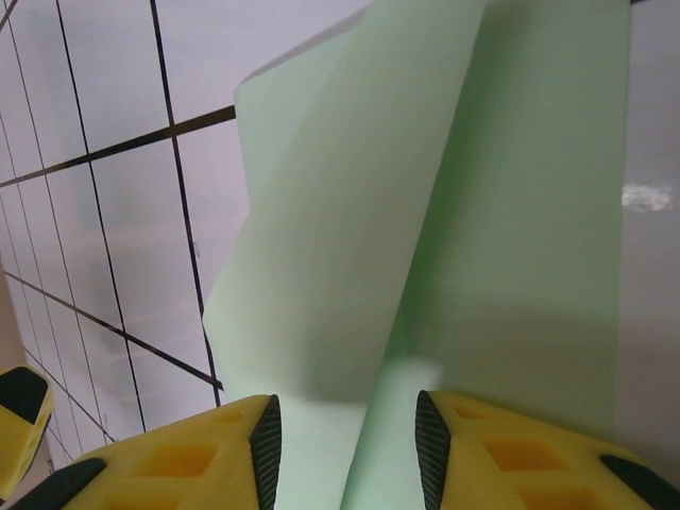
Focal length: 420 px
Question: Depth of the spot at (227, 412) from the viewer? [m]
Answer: Looks like 0.08m.

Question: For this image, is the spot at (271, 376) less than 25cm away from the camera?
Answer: Yes.

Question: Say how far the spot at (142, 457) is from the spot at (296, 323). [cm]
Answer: ~6cm

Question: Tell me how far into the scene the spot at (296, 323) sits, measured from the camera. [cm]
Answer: Roughly 12cm from the viewpoint.

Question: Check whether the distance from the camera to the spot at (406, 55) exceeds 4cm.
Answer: Yes.

